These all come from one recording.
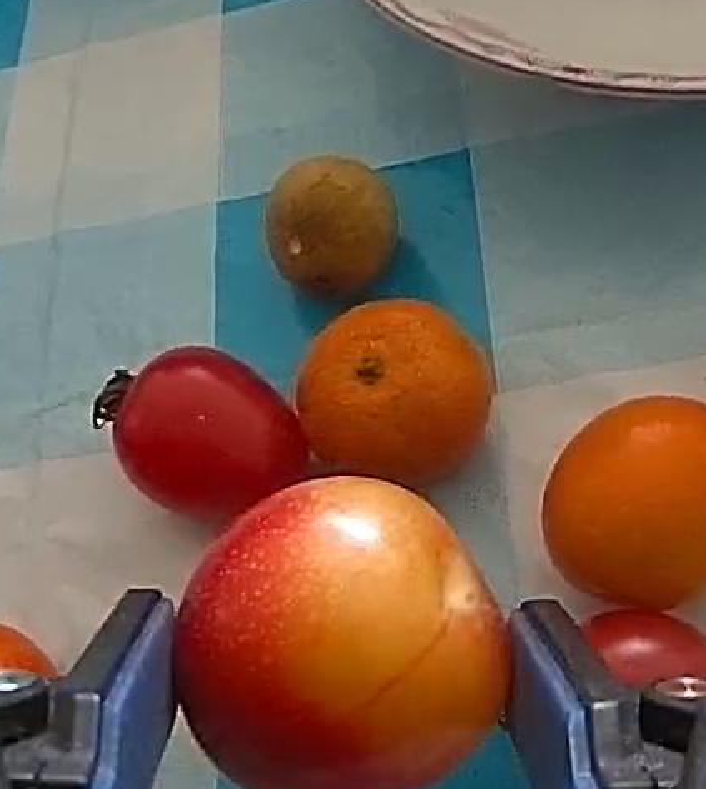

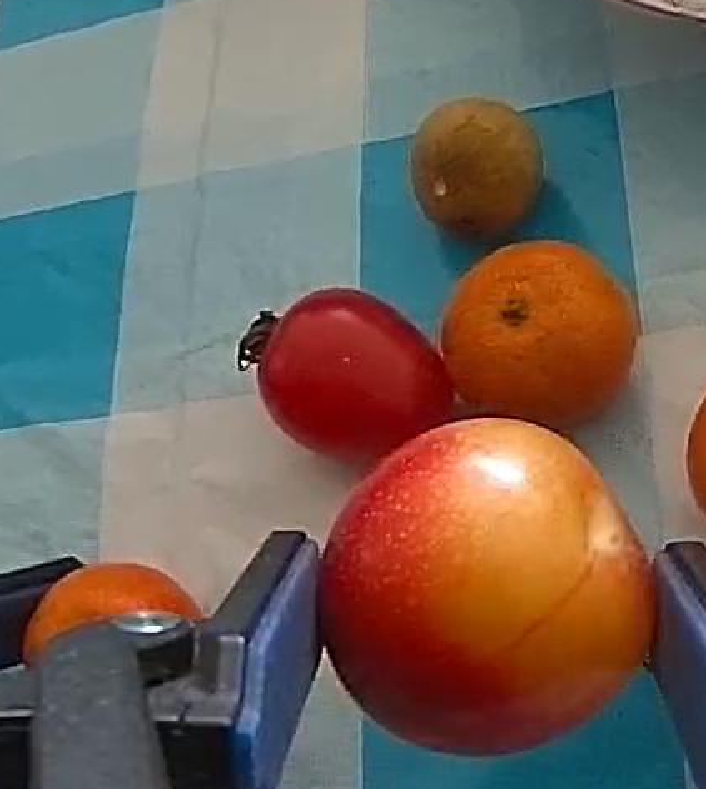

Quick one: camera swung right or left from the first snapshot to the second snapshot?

left

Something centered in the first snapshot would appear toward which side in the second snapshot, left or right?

right

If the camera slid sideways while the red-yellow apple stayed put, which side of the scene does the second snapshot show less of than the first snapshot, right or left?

right

